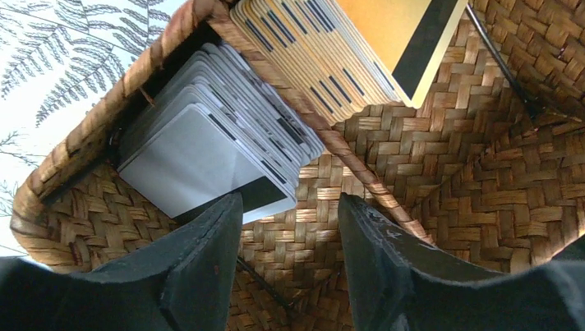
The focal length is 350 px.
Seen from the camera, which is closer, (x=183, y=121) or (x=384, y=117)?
(x=183, y=121)

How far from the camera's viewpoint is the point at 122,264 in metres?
0.076

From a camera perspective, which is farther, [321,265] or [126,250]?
[321,265]

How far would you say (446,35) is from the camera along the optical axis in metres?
0.149

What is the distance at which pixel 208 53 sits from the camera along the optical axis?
11.8 cm

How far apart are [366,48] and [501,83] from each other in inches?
4.60

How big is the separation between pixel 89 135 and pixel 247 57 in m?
0.054

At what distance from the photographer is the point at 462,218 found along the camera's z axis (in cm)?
18.1

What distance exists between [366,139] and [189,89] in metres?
0.106

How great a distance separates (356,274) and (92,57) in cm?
15.2

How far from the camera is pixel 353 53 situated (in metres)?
0.121

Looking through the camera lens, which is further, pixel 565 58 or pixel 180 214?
pixel 180 214

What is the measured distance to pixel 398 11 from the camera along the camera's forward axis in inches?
5.10

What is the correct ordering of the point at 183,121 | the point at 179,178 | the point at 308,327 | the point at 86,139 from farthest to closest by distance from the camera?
the point at 308,327, the point at 179,178, the point at 183,121, the point at 86,139

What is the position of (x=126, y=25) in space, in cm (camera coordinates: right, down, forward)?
(-7.6, -6.5, 16.1)

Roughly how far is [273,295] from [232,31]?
0.559ft

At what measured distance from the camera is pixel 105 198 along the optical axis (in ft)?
0.508

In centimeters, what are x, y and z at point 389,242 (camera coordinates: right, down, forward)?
(2.5, 2.0, 9.0)

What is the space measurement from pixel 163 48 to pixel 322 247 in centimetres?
15.4

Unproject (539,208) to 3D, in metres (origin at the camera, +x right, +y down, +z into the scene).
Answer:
(0.109, 0.019, 0.153)

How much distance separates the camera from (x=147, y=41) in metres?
0.164

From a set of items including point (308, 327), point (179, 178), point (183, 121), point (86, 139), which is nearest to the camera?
point (86, 139)

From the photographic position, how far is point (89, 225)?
0.446ft
